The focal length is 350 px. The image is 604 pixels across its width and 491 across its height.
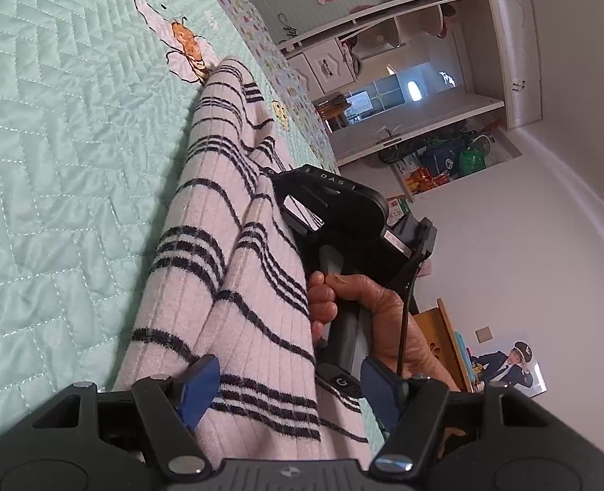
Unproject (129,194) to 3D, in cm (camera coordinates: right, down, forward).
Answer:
(-8.4, -2.6, 15.6)

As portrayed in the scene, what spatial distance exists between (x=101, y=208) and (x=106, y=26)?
153 millimetres

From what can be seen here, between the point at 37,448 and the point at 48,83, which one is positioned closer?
the point at 37,448

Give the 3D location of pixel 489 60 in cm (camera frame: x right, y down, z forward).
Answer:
(154.8, -156.0, 231.1)

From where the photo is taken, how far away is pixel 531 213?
212.0 cm

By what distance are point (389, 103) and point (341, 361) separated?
324.2 centimetres

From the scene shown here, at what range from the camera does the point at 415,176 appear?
9.226 ft

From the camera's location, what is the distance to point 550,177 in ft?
7.226

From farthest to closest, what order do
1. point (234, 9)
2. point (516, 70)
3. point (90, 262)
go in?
point (516, 70)
point (234, 9)
point (90, 262)

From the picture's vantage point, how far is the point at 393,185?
280.3 cm

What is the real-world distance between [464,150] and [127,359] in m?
3.018

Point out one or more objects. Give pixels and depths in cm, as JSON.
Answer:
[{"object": "embroidered flower", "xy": [181, 45], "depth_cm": 30.6}, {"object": "mint-green quilted bedspread", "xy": [21, 155], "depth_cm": 9.7}, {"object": "poster", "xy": [506, 368], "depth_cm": 163.0}, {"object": "striped sweater", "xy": [224, 248], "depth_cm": 17.8}]

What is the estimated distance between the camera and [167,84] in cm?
24.3

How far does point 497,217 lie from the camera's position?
223.2 centimetres

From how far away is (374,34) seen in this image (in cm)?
235.4

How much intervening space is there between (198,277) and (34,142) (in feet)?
0.304

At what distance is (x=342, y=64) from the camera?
7.143 ft

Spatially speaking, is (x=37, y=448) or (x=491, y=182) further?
(x=491, y=182)
